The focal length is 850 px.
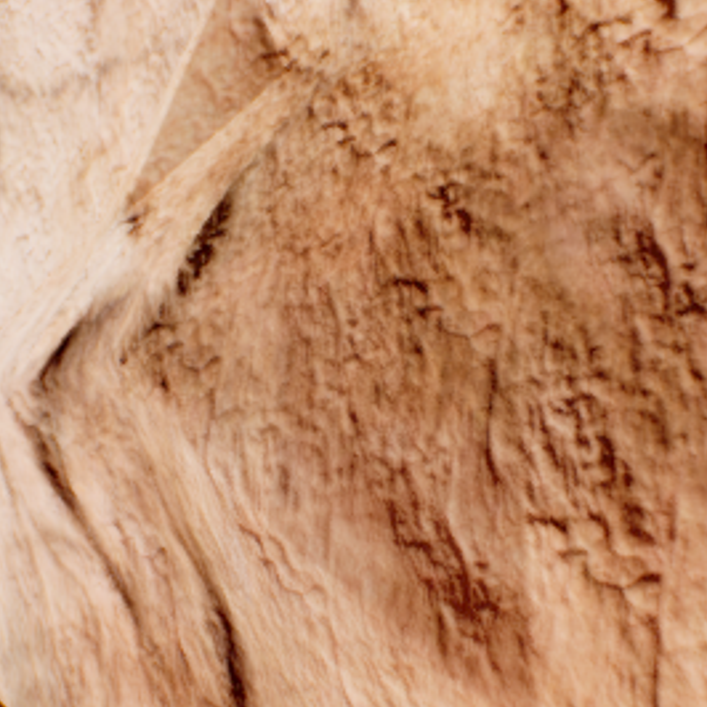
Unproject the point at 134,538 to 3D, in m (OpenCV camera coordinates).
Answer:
(-0.94, 0.81, 3.68)

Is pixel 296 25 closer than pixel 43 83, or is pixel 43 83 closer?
pixel 296 25

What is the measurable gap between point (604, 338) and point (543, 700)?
1088 mm

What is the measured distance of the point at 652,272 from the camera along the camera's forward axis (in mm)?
2404

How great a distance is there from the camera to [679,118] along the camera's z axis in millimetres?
2466

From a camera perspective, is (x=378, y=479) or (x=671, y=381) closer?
(x=671, y=381)

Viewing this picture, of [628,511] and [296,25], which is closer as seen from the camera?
[628,511]

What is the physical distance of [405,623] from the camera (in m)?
2.66

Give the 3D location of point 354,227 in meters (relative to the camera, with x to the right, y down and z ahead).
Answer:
(0.01, -0.44, 3.04)

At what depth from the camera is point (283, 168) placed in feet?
11.3

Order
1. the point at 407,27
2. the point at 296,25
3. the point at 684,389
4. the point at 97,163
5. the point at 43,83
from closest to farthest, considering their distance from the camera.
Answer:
the point at 684,389 → the point at 407,27 → the point at 296,25 → the point at 97,163 → the point at 43,83

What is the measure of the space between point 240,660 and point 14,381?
71.1 inches

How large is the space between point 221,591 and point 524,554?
52.0 inches

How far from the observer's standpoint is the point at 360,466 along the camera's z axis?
2766 mm

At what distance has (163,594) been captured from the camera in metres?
3.60

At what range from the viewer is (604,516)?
235 cm

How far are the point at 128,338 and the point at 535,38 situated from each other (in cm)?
193

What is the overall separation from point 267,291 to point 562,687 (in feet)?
5.50

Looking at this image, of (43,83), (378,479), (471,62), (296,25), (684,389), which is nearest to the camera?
(684,389)

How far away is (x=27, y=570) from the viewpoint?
14.9ft

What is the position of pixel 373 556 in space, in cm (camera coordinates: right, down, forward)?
(7, 66, 271)

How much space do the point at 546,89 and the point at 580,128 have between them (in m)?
0.23

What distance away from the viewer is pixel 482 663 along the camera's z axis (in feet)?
8.37
